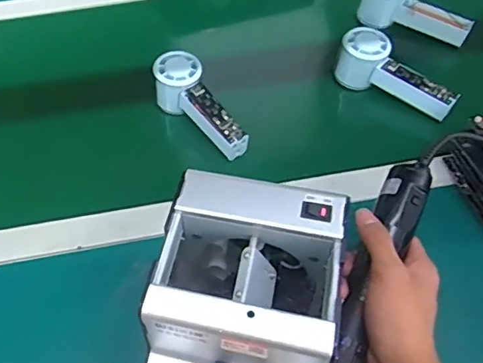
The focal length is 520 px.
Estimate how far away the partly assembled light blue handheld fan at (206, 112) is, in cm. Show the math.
Edge pixels: (161, 54), (231, 160)
Physical size ≈ 15.2 cm
Size in the image = √((231 − 161)² + (160 − 54)²) = 127 px
Distance from the camera = focal length × physical size ÷ size in the image = 520 × 15.2 ÷ 127 = 62.2 cm
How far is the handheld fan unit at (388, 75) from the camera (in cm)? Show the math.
Edge pixels: (338, 51), (460, 95)
Physical size ≈ 16.0 cm
Size in the image = √((460 − 338)² + (95 − 51)²) = 130 px
Distance from the camera = focal length × physical size ÷ size in the image = 520 × 16.0 ÷ 130 = 64.0 cm
